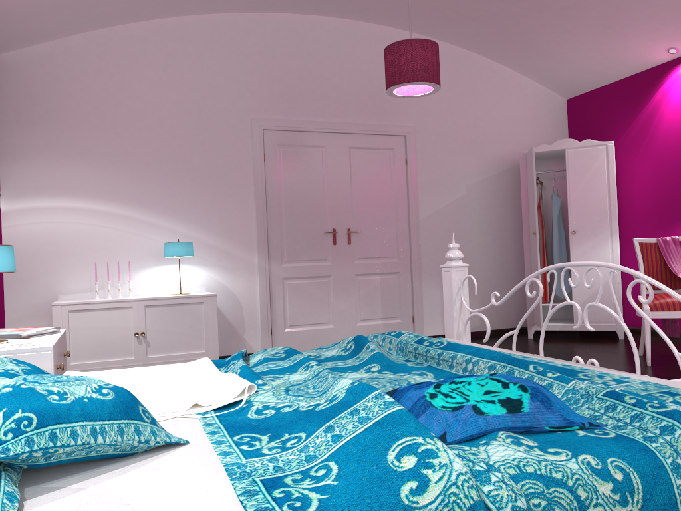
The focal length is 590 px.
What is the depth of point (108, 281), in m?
4.458
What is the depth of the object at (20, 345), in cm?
237.1
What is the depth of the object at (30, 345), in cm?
234.5
